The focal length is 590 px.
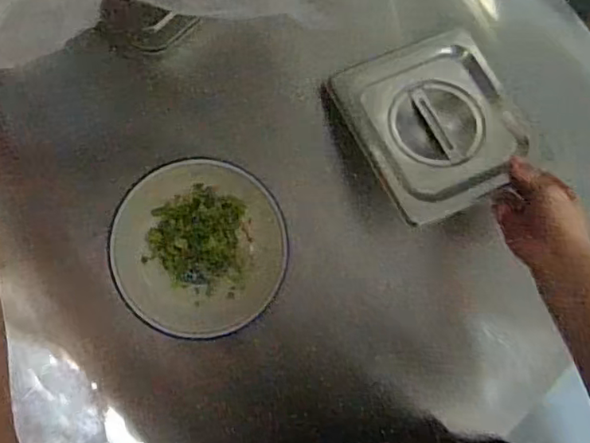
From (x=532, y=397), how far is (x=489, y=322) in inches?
3.21

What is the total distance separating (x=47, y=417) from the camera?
531mm

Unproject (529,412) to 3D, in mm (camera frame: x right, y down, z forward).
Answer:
(231, 188, 591)

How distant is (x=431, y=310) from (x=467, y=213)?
113 mm

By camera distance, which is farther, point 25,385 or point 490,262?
point 490,262

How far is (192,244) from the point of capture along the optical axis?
21.45 inches

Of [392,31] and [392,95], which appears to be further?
[392,31]

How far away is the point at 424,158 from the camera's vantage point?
573mm

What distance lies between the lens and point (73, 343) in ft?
1.850

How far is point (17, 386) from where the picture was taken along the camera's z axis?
1.719 feet

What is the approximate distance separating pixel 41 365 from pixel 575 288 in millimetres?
477

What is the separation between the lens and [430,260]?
2.131 feet

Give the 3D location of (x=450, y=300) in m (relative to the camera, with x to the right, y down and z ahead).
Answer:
(0.167, 0.085, 0.642)

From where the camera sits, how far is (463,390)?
626 mm

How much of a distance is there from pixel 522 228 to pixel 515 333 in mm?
128

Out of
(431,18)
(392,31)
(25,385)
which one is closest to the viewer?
(25,385)

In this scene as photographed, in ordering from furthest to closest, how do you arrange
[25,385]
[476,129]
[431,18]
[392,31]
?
[431,18], [392,31], [476,129], [25,385]

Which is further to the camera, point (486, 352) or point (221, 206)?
point (486, 352)

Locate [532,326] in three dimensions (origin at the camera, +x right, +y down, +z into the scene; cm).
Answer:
(23.6, 10.4, 59.6)

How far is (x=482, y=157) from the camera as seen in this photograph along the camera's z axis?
566 millimetres

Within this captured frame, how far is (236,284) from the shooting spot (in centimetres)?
56.4

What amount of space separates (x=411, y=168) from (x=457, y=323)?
0.605ft

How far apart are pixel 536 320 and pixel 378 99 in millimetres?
269
